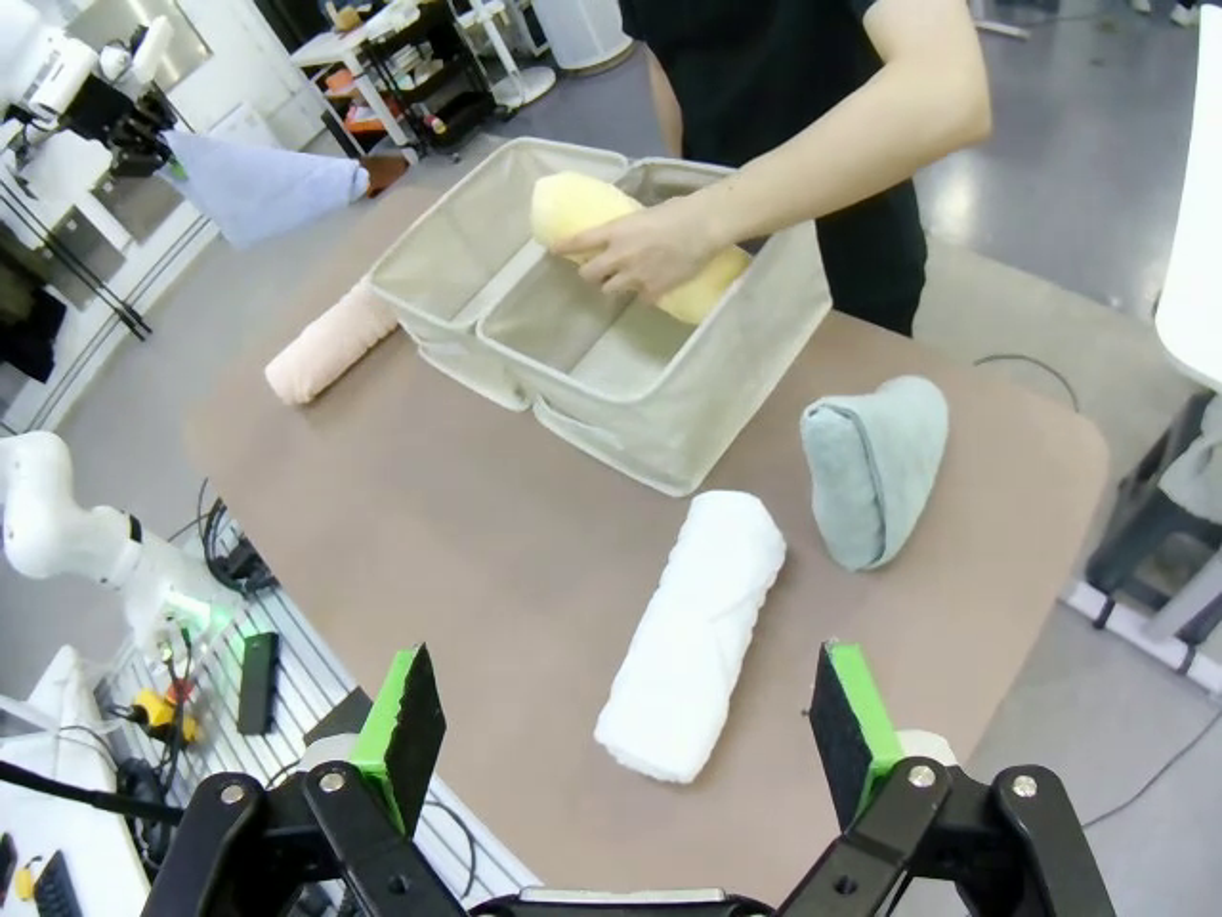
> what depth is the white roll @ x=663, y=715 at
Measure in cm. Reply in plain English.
In this image, the depth of the white roll @ x=663, y=715 is roughly 46.3 centimeters.
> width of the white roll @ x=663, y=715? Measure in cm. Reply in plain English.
The span of the white roll @ x=663, y=715 from edge to edge is 7.8 centimeters.
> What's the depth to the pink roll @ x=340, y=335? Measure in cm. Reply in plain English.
The pink roll @ x=340, y=335 has a depth from the camera of 86.9 centimeters.
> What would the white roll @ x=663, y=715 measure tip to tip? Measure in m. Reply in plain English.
Judging from the image, the white roll @ x=663, y=715 is about 0.219 meters long.
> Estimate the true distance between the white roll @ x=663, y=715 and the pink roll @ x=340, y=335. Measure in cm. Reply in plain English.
Between the white roll @ x=663, y=715 and the pink roll @ x=340, y=335, the distance is 67.0 centimeters.
